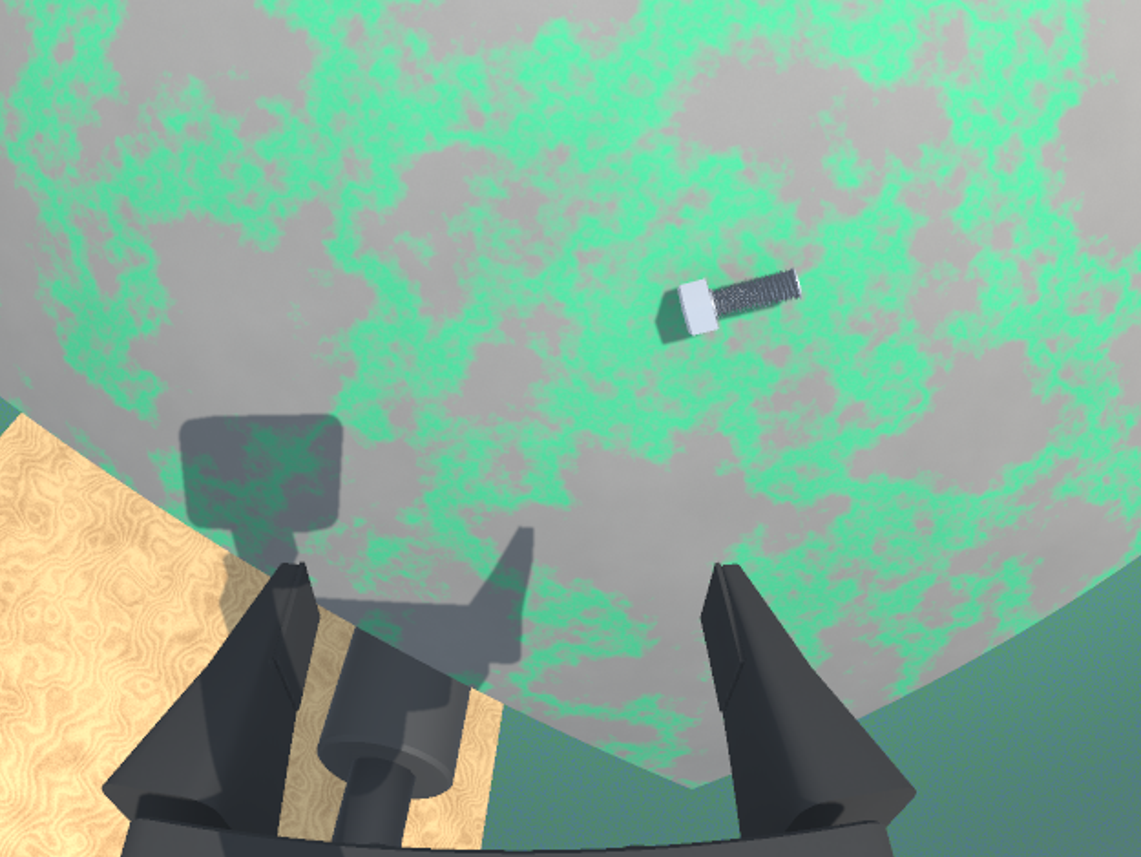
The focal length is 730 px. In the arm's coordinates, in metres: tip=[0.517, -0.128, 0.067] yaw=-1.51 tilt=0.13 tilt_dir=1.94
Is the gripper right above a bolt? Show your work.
Bolt: pixel (734, 296)
Where the gripper would land: (553, 321)
Gap right in the picture ≈ 0.055 m
Gap up in the picture ≈ 0.020 m
Picture right, in the arm's axes = (cos(yaw), sin(yaw)) = (cos(-1.51), sin(-1.51)) = (0.061, -0.998)
Picture up, in the arm's axes = (-sin(yaw), cos(yaw)) = (0.998, 0.061)
Move = gap right * picture right + gap up * picture up = 0.055 * (0.061, -0.998) + 0.020 * (0.998, 0.061) = (0.023, -0.054) m
New position = tip + move = (0.517, -0.128) + (0.023, -0.054) = (0.540, -0.182) m
Distance to move = sqrt(0.023^2 + (-0.054)^2) = 0.059 m
Lined up (within 0.02 m)? 0.059 >= 0.02, so no
